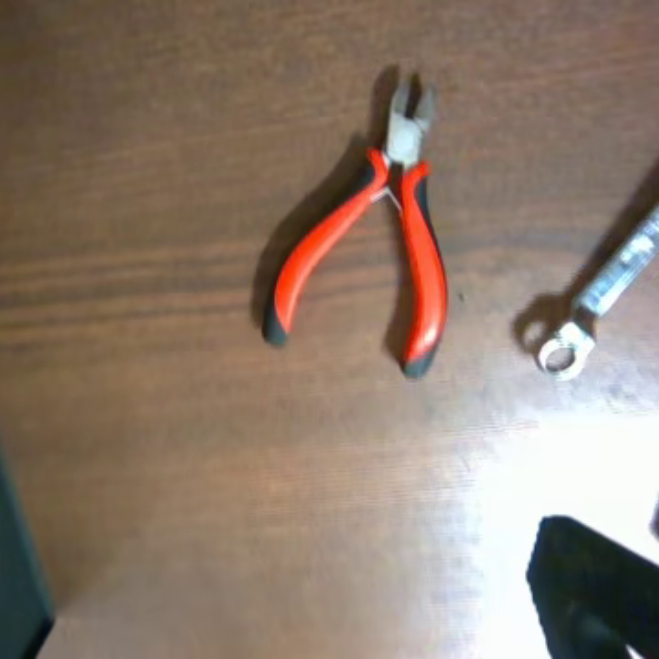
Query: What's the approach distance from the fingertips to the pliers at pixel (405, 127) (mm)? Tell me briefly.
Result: 154 millimeters in the pointing direction.
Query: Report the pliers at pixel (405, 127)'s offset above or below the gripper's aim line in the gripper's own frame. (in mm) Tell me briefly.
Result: You need 48 millimeters up.
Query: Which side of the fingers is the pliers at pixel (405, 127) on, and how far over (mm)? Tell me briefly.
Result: Approximately 58 millimeters right.
